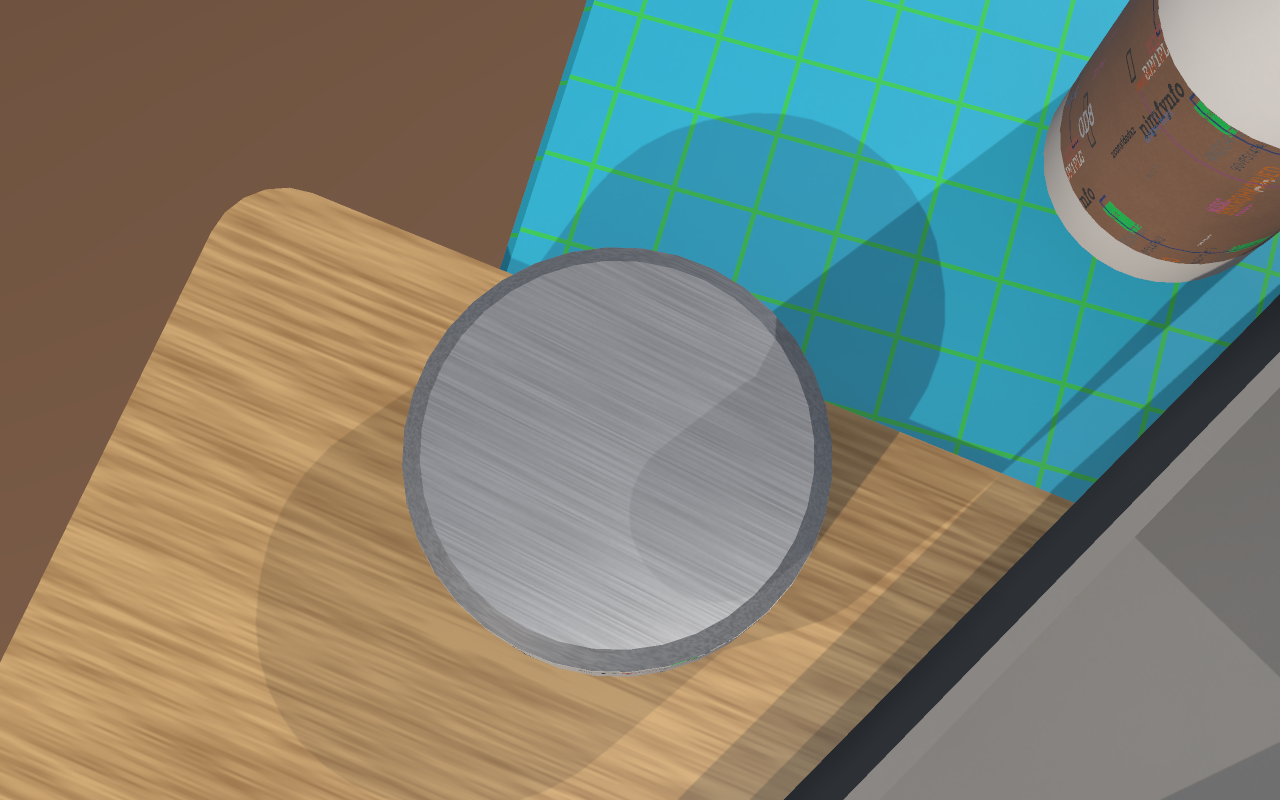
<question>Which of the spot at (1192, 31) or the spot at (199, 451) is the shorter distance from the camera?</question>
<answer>The spot at (1192, 31)</answer>
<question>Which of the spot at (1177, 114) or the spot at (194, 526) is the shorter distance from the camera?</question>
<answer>The spot at (1177, 114)</answer>
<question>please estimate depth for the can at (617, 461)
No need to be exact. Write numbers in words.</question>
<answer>Three hundred eighteen millimetres</answer>
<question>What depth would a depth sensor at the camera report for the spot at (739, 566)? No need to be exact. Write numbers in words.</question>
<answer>Three hundred fourteen millimetres</answer>
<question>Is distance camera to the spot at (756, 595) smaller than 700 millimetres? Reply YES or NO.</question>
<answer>YES</answer>
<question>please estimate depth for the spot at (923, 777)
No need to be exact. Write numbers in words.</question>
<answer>Three hundred thirty-seven millimetres</answer>
